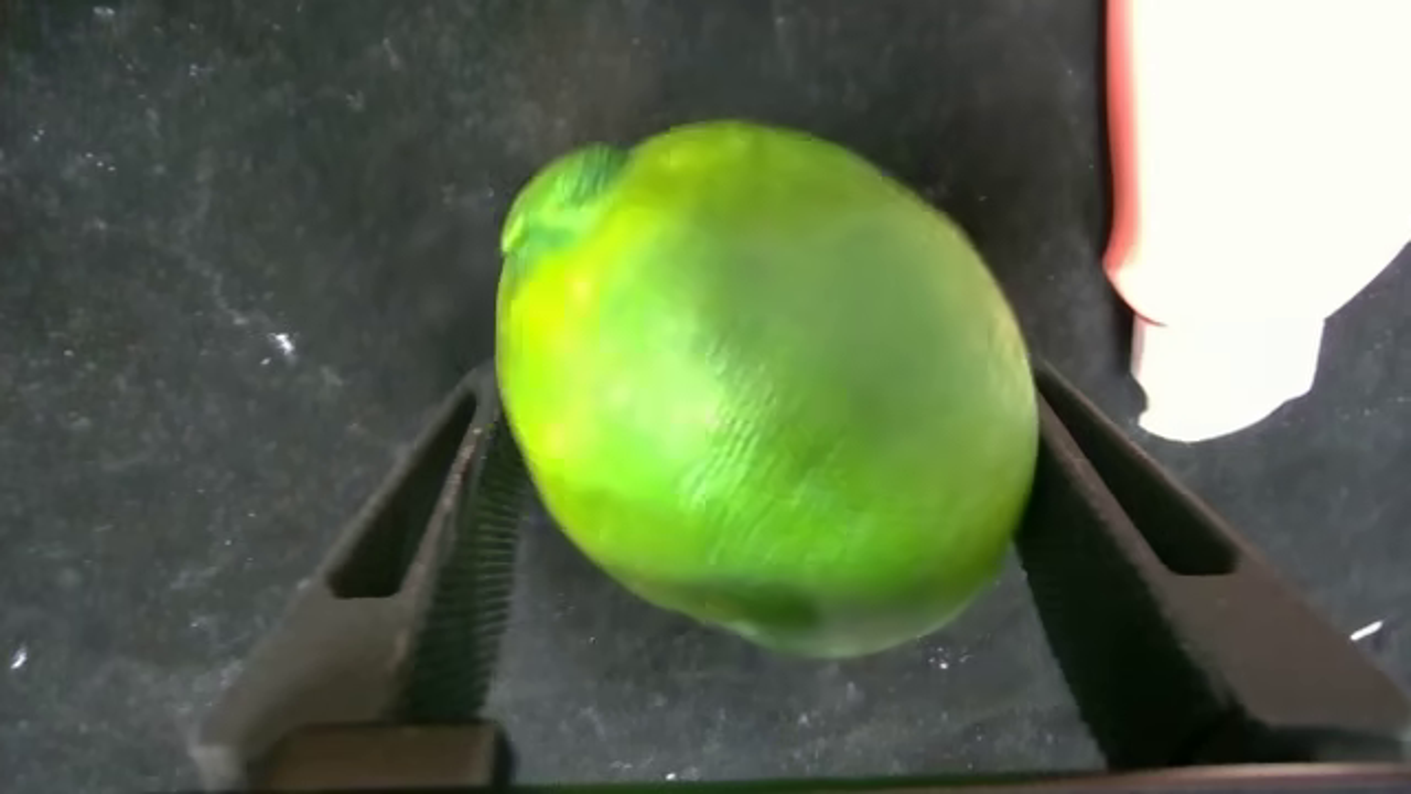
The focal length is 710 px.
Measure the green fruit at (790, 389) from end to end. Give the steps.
Actual size ~ 6.2 cm
Edge pixels: (499, 366), (1036, 409)
Size in pixels = sqrt((1036 - 499)**2 + (409 - 366)**2) = 539 px
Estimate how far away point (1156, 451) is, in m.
0.156
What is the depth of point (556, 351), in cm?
7.3
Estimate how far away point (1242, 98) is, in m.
0.105
